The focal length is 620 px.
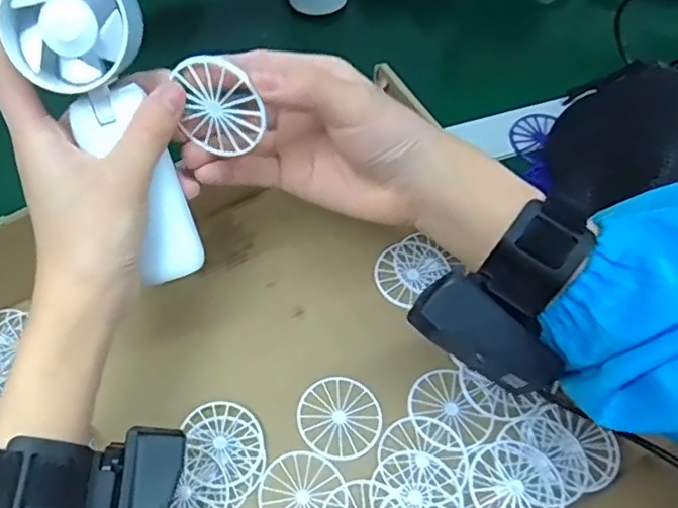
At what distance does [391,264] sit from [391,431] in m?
0.118

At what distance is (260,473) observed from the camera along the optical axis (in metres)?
0.360

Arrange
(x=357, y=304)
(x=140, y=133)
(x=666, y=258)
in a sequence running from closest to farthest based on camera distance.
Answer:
1. (x=140, y=133)
2. (x=666, y=258)
3. (x=357, y=304)

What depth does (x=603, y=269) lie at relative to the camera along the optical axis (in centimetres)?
30.3

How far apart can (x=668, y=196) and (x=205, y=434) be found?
0.279m

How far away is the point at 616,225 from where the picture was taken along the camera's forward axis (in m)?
0.320

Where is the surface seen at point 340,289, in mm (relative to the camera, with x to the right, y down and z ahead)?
(-3, 26, 431)

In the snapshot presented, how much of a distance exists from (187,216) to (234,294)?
0.398ft

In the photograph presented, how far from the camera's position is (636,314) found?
28.7 centimetres

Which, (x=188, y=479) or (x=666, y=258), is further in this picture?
(x=188, y=479)

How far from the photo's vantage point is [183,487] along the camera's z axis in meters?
0.345

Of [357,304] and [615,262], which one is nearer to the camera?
[615,262]

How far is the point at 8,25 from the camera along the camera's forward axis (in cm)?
24.7

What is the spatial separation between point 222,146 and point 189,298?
0.147 meters

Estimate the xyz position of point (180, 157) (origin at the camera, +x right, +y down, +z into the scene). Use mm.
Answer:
(-82, -49, 307)

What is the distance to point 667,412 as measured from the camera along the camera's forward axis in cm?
28.9

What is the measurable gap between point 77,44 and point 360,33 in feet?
1.387

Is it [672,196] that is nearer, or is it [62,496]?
[62,496]

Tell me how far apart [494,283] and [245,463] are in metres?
0.176

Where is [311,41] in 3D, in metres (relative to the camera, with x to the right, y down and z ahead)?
(-0.033, -0.209, 0.622)

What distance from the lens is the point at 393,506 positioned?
35.7cm

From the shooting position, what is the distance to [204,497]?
13.60 inches

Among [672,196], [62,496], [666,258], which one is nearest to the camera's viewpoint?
[62,496]
